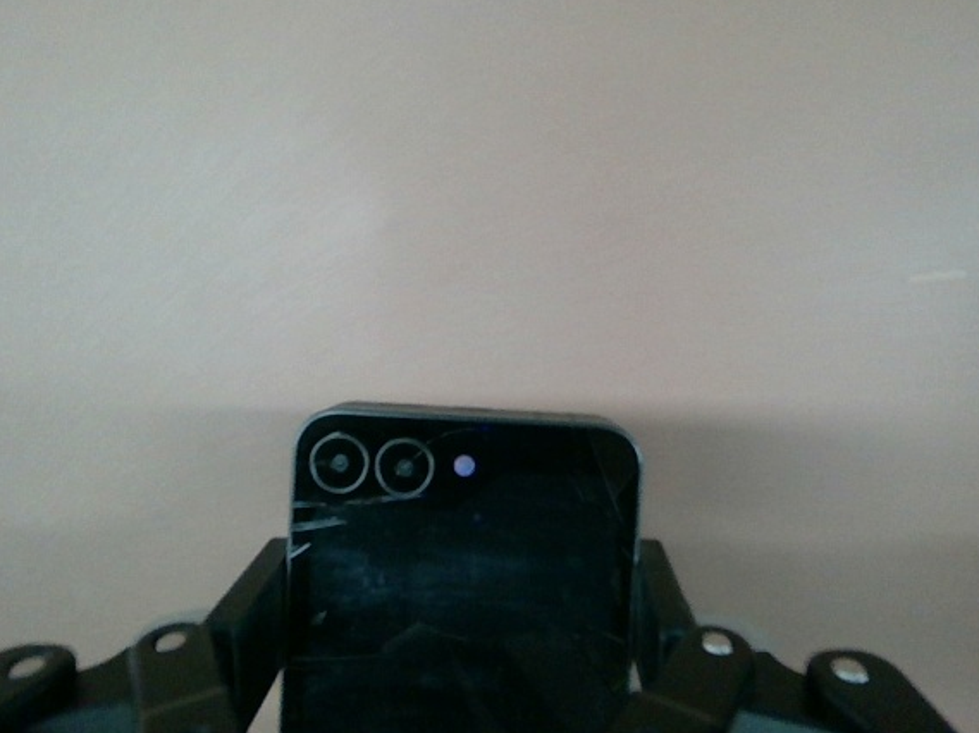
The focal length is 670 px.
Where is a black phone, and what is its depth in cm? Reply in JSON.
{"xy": [465, 537], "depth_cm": 13.7}
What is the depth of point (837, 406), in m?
0.24
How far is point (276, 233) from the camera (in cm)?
22.7
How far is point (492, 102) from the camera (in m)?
0.23
